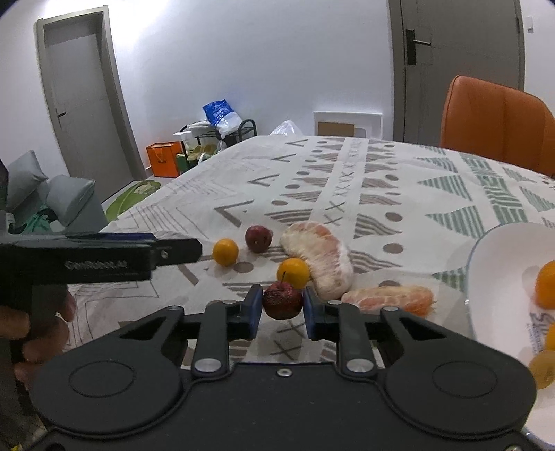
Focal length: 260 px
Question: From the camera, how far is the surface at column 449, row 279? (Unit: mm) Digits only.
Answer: 178

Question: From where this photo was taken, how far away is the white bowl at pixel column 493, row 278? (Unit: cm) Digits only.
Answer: 14.7

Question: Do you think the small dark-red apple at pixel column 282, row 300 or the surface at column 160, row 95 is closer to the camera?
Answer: small dark-red apple at pixel column 282, row 300

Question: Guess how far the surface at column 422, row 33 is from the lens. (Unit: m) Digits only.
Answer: 1.014

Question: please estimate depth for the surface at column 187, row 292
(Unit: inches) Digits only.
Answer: 8.0

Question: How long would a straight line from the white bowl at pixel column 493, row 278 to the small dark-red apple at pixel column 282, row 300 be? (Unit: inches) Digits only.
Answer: 6.4

